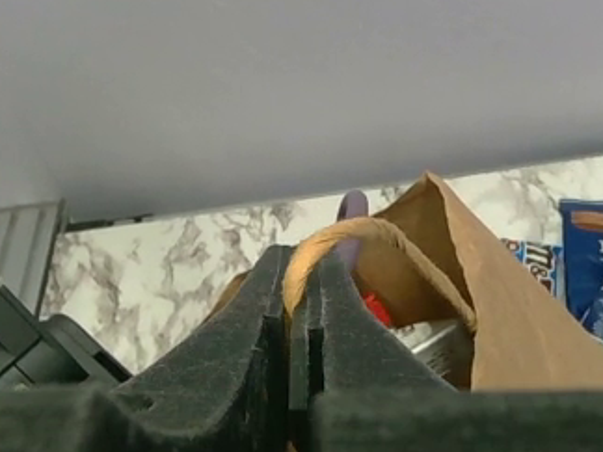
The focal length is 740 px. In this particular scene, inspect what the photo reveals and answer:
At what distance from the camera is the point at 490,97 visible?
0.713 m

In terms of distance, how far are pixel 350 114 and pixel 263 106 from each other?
8.6cm

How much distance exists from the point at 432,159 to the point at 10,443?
29.34 inches

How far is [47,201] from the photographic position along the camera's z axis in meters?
0.778

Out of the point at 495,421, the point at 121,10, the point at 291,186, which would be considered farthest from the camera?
the point at 291,186

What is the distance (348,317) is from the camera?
0.104 m

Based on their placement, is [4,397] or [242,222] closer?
[4,397]

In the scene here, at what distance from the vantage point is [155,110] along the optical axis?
2.289 ft

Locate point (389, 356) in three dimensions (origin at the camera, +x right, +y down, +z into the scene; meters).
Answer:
(0.011, 0.016, 0.090)

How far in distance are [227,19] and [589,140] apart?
40.2cm

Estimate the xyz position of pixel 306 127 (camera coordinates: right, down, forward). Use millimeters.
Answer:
(5, -98, 719)

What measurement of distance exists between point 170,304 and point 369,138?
0.827 ft

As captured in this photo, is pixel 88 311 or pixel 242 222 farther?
pixel 242 222

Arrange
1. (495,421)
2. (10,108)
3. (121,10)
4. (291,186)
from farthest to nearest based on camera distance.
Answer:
(291,186) → (10,108) → (121,10) → (495,421)

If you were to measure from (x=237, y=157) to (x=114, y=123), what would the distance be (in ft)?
0.405

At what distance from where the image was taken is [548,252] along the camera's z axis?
0.630 metres

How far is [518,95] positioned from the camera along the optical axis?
71.4 cm

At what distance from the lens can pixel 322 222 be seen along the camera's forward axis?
0.719 meters

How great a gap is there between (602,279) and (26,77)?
533 millimetres

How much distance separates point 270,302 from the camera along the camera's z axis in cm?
11.0

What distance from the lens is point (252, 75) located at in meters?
0.674

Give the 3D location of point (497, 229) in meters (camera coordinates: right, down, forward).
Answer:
(0.185, 0.003, 0.685)

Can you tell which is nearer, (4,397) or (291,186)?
(4,397)
